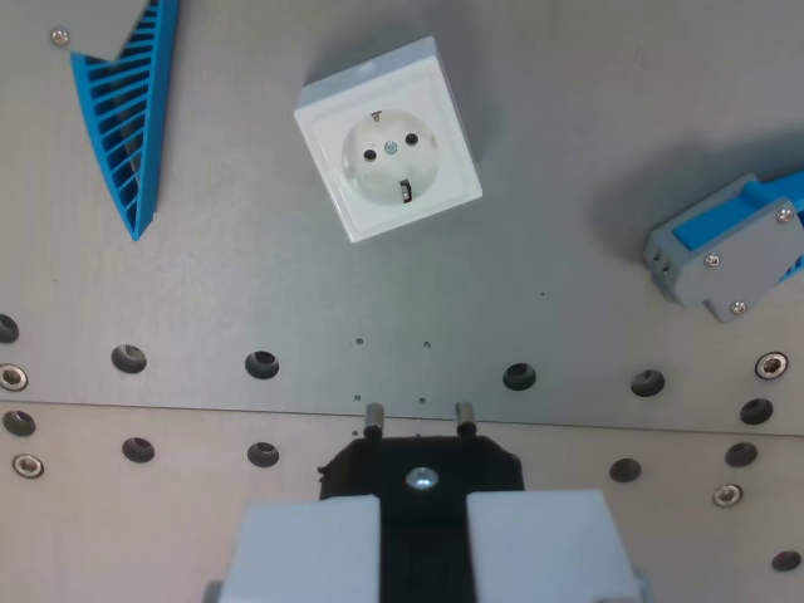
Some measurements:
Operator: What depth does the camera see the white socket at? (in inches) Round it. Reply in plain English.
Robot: The white socket appears at a camera distance of 12 inches.
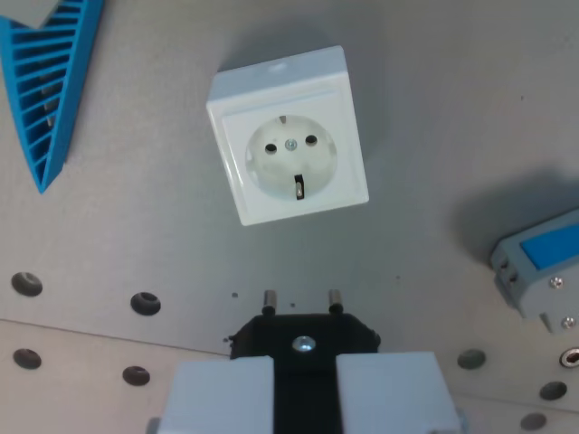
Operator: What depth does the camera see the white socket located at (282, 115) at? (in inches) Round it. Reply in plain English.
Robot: The white socket located at (282, 115) appears at a camera distance of 9 inches.
